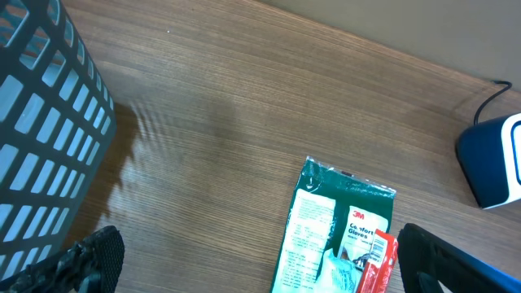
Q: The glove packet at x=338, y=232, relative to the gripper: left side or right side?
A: right
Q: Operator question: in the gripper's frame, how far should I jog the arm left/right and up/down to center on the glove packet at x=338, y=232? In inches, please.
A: right 3.8, down 6.6
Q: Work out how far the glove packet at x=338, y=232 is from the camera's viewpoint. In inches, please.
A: 13.0
